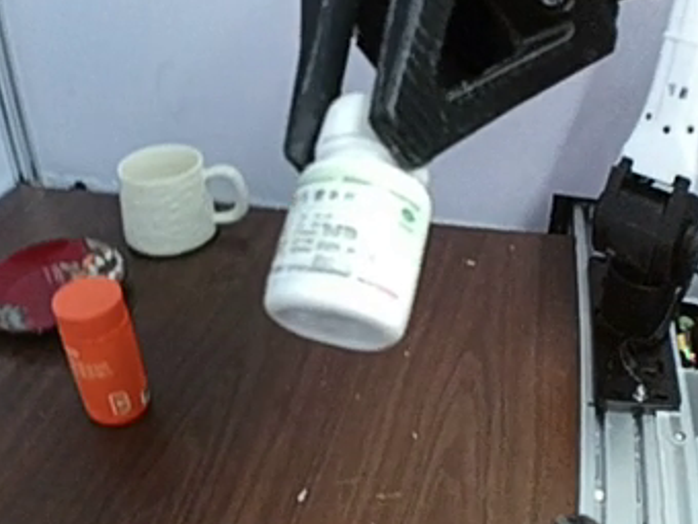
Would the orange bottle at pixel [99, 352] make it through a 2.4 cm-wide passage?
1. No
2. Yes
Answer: 1
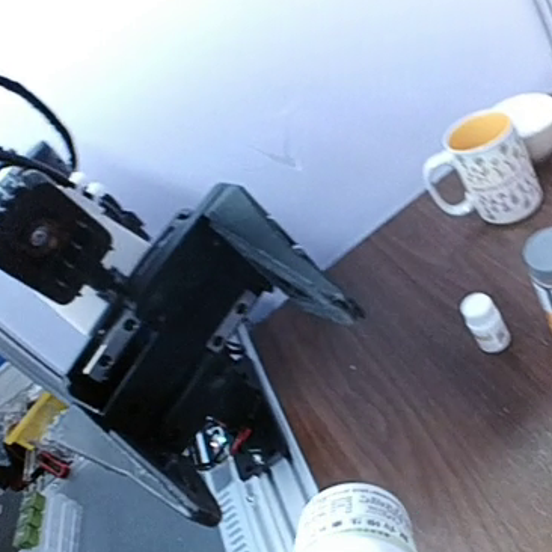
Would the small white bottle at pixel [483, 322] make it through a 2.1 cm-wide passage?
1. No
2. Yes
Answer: 1
